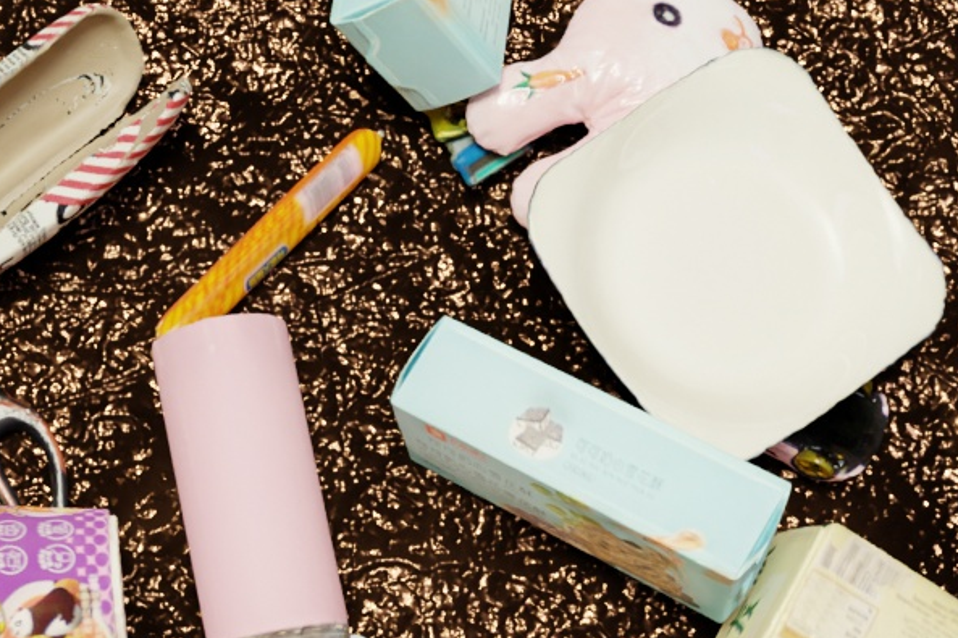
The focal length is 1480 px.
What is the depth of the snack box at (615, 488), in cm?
66.5
